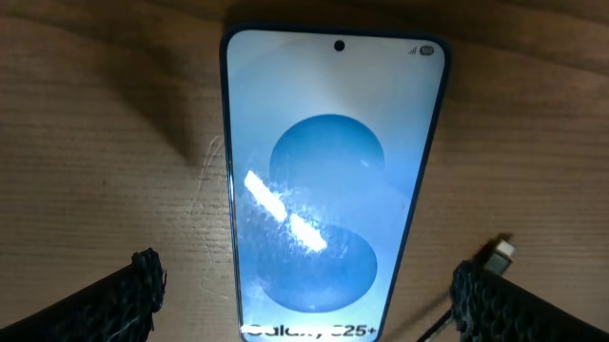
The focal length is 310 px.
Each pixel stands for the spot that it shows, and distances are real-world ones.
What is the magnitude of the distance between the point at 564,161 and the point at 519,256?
0.054m

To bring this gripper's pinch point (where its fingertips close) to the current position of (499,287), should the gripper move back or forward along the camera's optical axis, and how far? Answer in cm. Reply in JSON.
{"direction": "back", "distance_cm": 1.8}

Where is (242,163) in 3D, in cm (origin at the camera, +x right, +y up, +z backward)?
(-2.4, 0.3, -11.5)

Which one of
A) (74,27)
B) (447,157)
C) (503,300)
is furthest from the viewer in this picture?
(447,157)

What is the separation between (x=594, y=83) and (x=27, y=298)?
263mm

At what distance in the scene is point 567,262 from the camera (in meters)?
0.158

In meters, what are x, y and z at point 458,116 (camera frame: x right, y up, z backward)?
(0.058, 0.021, -0.118)

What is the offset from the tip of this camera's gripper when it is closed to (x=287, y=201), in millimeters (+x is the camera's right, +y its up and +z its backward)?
(-6, 22, -28)

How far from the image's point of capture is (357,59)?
0.329ft

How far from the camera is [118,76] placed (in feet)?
0.342

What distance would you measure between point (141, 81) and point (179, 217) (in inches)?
2.24

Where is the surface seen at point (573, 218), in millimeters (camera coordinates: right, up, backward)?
(126, -22, -145)

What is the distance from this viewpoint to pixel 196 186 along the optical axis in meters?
0.125

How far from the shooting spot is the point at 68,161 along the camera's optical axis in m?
0.117

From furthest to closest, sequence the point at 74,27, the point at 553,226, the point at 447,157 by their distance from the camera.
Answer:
the point at 553,226 → the point at 447,157 → the point at 74,27

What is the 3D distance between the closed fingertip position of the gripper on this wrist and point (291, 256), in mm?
42

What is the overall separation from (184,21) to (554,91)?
135 millimetres

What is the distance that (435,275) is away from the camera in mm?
157

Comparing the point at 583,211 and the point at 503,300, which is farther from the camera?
the point at 583,211

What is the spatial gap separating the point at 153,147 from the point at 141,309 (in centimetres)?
5.7

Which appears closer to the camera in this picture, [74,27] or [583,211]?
[74,27]

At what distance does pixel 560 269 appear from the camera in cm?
16.0

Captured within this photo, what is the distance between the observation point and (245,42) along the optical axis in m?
0.096

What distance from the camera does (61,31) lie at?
97 mm

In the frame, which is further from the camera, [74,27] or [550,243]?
[550,243]

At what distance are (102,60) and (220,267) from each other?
0.320 feet

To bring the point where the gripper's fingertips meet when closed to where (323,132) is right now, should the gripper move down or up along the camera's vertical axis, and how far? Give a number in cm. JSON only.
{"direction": "up", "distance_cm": 4.8}
